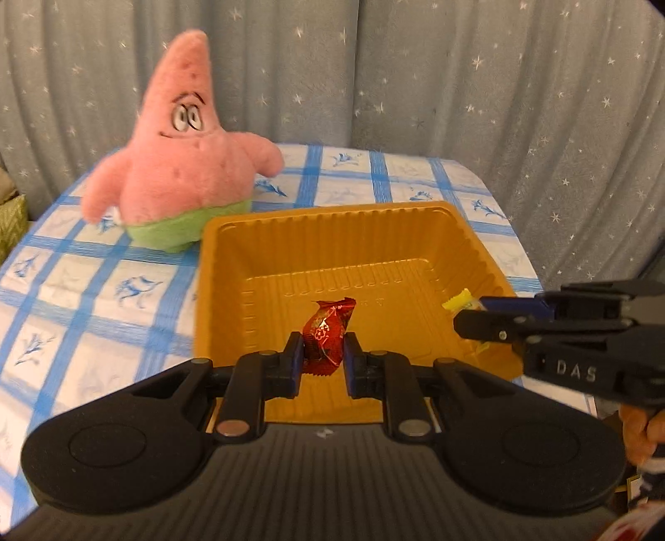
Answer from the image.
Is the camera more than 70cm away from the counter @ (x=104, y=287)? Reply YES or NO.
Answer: NO.
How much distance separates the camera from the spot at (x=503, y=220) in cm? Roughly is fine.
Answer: 44
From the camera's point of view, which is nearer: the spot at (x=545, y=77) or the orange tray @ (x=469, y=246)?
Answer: orange tray @ (x=469, y=246)
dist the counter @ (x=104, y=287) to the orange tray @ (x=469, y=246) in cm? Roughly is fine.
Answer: 42
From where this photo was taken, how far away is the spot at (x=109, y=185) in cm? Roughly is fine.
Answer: 26
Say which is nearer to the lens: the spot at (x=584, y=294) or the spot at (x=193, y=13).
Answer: spot at (x=584, y=294)
